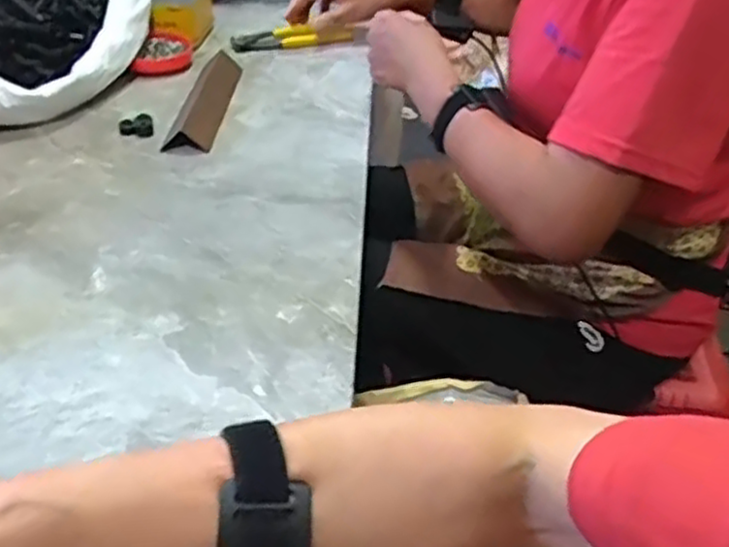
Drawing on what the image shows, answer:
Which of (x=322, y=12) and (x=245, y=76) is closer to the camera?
(x=245, y=76)

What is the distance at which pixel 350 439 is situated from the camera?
28.7cm

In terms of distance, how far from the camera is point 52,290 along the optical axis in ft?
1.85

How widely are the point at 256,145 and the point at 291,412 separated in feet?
1.18

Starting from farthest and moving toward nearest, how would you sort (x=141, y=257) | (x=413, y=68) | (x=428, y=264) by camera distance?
1. (x=428, y=264)
2. (x=413, y=68)
3. (x=141, y=257)

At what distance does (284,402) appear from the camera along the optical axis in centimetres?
48.6

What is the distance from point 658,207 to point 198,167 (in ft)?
1.50

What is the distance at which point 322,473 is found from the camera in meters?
0.28

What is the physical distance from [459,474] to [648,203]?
0.52 metres

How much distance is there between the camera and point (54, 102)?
0.75 metres

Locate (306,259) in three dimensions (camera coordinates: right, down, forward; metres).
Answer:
(-0.048, -0.012, 0.612)

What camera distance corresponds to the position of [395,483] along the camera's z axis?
29.1 centimetres

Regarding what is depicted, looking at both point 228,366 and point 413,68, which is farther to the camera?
point 413,68

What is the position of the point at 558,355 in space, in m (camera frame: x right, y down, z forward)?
(0.222, 0.094, 0.838)

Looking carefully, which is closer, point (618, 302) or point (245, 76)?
point (618, 302)

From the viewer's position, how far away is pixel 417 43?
730 mm

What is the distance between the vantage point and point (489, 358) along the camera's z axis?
0.85 meters

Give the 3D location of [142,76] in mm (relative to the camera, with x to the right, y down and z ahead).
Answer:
(-259, -231, 859)

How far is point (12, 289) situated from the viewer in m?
0.56

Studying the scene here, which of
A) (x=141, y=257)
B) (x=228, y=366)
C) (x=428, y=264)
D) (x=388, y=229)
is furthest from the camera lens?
(x=388, y=229)

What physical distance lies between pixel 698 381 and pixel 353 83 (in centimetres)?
56.4

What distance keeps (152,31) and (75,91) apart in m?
0.18

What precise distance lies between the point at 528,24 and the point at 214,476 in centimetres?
61.2
